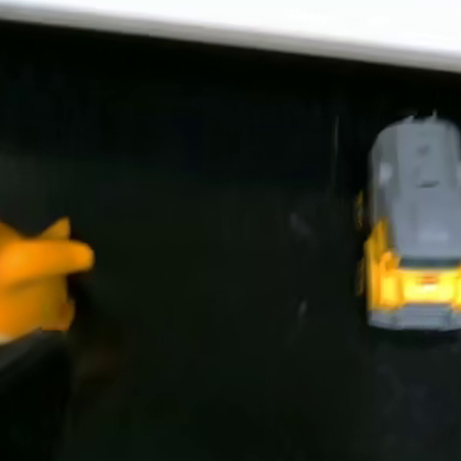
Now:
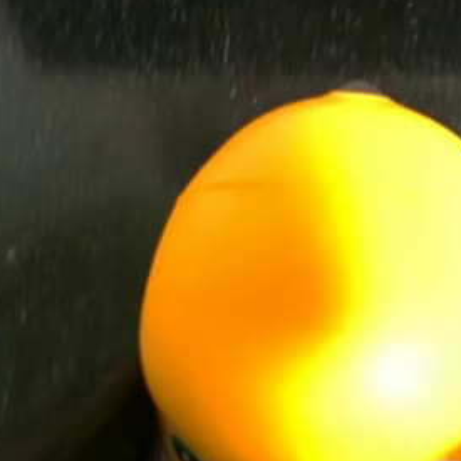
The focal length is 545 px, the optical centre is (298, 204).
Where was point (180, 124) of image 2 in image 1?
out of view
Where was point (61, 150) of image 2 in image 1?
out of view
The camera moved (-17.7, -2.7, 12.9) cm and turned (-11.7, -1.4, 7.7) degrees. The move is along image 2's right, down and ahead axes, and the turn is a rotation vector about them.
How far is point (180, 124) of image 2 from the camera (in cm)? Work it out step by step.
Same point in image 1: out of view, so can't triangulate
Estimated depth ~ 23.3 cm
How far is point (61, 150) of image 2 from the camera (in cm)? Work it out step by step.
Same point in image 1: out of view, so can't triangulate
Estimated depth ~ 23.4 cm
